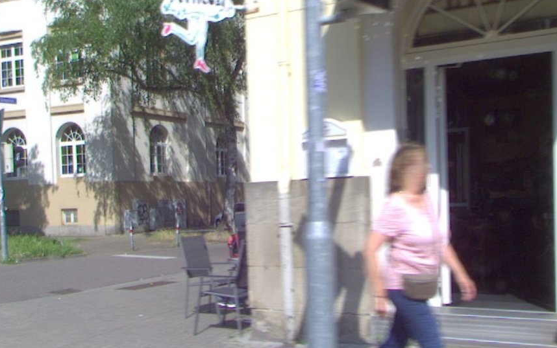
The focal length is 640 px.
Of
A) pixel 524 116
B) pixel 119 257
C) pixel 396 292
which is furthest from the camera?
pixel 119 257

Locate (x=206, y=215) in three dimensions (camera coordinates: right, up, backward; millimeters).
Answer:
(-3813, -2113, -33192)

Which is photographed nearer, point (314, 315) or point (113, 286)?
point (314, 315)

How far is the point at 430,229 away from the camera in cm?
388

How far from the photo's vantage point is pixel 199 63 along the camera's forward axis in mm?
6334

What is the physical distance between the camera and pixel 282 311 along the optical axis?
6239 millimetres

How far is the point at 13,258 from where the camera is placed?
16539 millimetres

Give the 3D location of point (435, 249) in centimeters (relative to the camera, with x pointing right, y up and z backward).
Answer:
(95, -44, -389)

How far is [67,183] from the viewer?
2828cm

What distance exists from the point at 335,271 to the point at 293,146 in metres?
2.98

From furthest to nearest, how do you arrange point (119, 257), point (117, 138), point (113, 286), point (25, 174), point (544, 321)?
point (25, 174) → point (117, 138) → point (119, 257) → point (113, 286) → point (544, 321)

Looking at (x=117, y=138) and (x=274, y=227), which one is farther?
(x=117, y=138)

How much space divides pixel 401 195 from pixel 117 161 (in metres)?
25.0

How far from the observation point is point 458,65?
621 cm

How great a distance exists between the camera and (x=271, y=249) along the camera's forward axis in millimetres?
6309

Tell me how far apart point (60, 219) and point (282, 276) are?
24322 millimetres

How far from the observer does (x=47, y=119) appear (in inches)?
1131

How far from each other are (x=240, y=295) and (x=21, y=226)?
82.6 ft

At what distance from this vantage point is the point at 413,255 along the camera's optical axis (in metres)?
3.86

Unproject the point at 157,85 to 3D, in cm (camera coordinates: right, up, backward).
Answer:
(-462, 324, -2424)

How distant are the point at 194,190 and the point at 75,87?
9.84 m

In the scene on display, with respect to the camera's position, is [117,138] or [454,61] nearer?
[454,61]

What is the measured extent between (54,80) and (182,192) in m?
8.87
